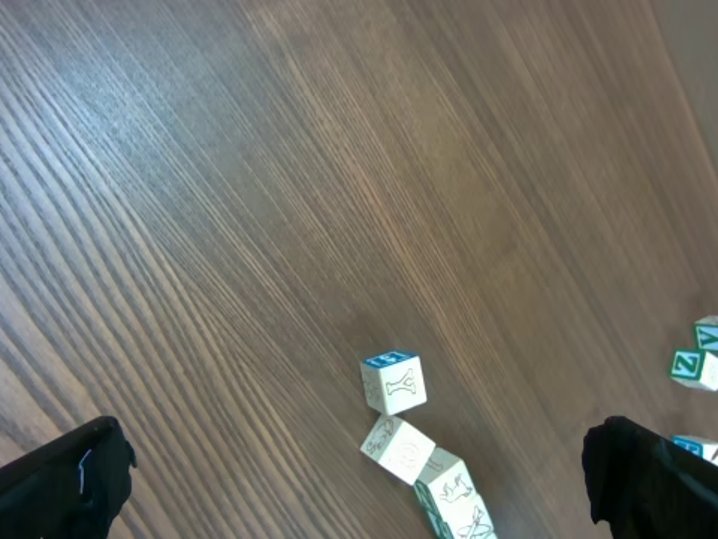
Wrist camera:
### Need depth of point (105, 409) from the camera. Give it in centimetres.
25.8 cm, roughly.

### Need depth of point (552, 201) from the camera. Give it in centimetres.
40.0 cm, roughly.

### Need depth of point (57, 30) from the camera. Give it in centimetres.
25.3 cm, roughly.

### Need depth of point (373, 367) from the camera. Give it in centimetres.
30.1 cm, roughly.

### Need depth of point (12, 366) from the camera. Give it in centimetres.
24.1 cm, roughly.

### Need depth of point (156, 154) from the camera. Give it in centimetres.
27.2 cm, roughly.

